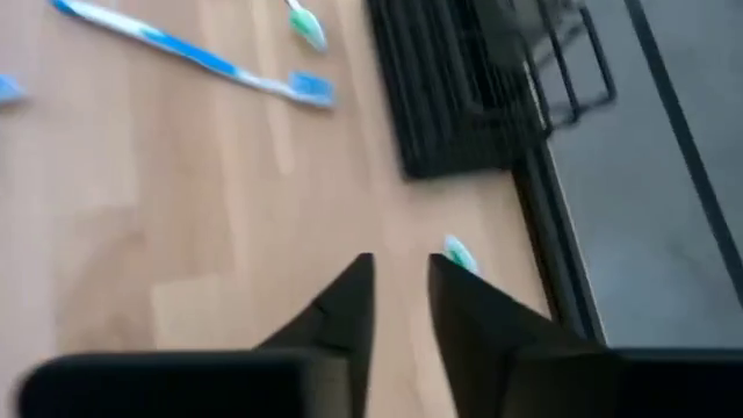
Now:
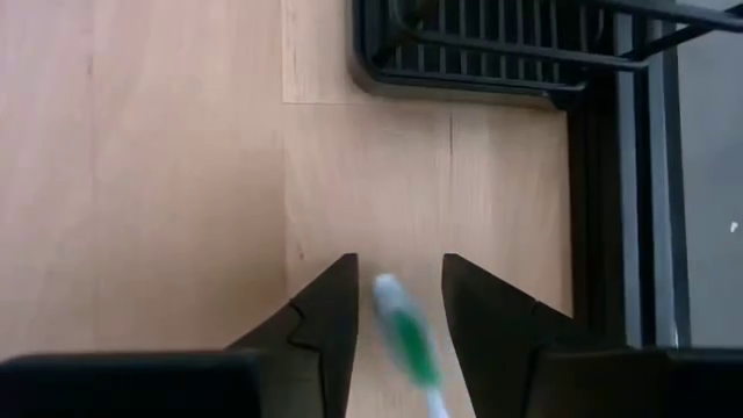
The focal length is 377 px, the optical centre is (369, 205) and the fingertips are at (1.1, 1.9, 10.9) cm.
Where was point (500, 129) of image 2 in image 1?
[479, 184]
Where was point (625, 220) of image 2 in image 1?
[545, 224]
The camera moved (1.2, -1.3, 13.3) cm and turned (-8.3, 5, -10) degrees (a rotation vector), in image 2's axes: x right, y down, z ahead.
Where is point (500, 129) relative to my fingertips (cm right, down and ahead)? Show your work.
In image 1: (479, 184)
Lens distortion: small
With the camera's turn undone = (479, 184) rotated by (8.3, -5, 10) degrees = (452, 146)
Parallax in x = 452 - 500 = -48 px
Pixels from centre = 452 - 369 = 83 px
Depth = (focal length * move right - pixels from centre * move ahead) / parallax = (377 * 1.2 - 83 * 13.3) / (-48) = (452.4 - 1103.9) / (-48) = -651.5 / (-48) = 13.6 cm
Right of the camera = (x - centre x) * depth / focal length = (500 - 369) * 13.6 / 377 = 4.7 cm
Down from the camera = (y - centre y) * depth / focal length = (129 - 205) * 13.6 / 377 = -2.7 cm
From the fingertips = (right, down, depth) - fingertips = (4.7, -2.7, 13.6) - (1.1, 1.9, 10.9) = (3.6, -4.6, 2.7) cm
Between the fingers? no
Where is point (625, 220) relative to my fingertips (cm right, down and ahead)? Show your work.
In image 1: (545, 224)
Lens distortion: small
With the camera's turn undone = (545, 224) rotated by (8.3, -5, 10) degrees = (505, 196)
Parallax in x = 505 - 625 = -120 px
Pixels from centre = 505 - 369 = 136 px
Depth = (focal length * move right - pixels from centre * move ahead) / parallax = (377 * 1.2 - 136 * 13.3) / (-120) = (452.4 - 1808.8) / (-120) = -1356.4 / (-120) = 11.3 cm
Right of the camera = (x - centre x) * depth / focal length = (625 - 369) * 11.3 / 377 = 7.7 cm
Down from the camera = (y - centre y) * depth / focal length = (220 - 205) * 11.3 / 377 = 0.4 cm
From the fingertips = (right, down, depth) - fingertips = (7.7, 0.4, 11.3) - (1.1, 1.9, 10.9) = (6.6, -1.5, 0.4) cm
Between the fingers? no
